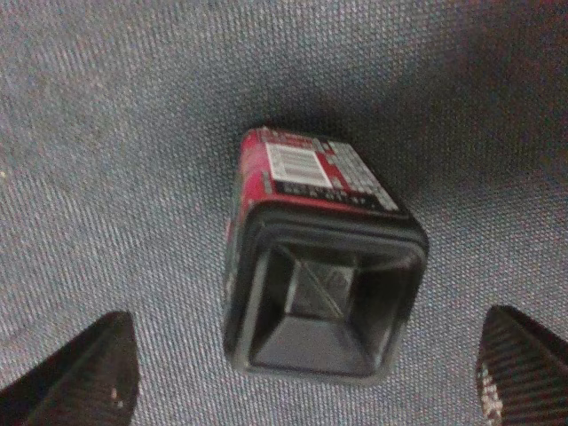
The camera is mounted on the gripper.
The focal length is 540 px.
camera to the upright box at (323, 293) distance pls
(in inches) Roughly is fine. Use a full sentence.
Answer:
The z-distance from the camera to the upright box at (323, 293) is 5 inches.
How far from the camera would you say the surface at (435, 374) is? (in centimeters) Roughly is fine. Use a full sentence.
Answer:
The z-distance from the camera to the surface at (435, 374) is 23 centimeters.
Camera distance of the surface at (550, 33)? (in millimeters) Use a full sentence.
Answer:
The camera is separated from the surface at (550, 33) by 183 millimeters.
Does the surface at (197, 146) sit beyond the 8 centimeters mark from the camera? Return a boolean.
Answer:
true
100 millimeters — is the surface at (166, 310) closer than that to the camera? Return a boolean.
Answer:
false
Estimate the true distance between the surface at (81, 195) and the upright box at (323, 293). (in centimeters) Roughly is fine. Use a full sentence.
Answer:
Taking depth into account, the surface at (81, 195) and the upright box at (323, 293) are 11 centimeters apart.
